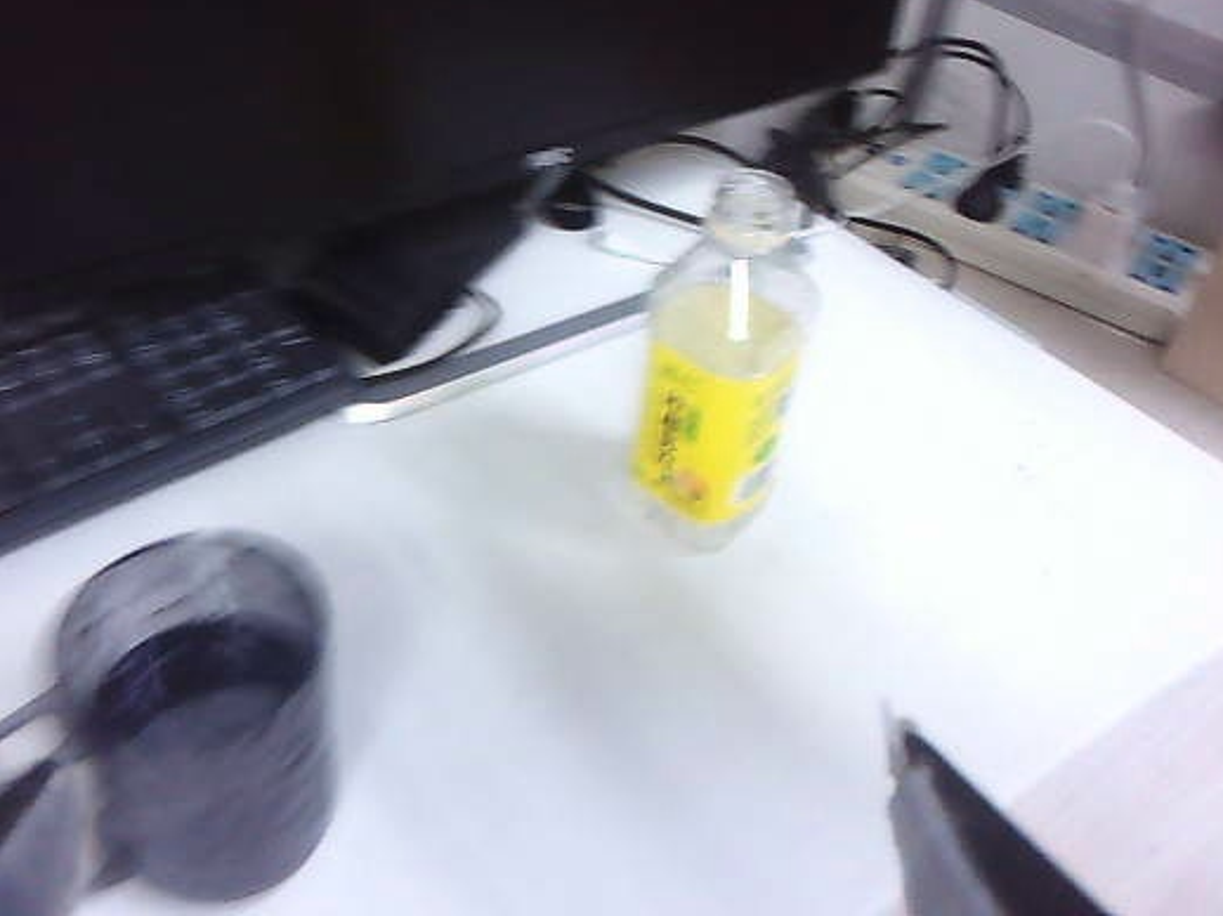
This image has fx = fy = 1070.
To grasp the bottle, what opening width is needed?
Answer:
~2 inches
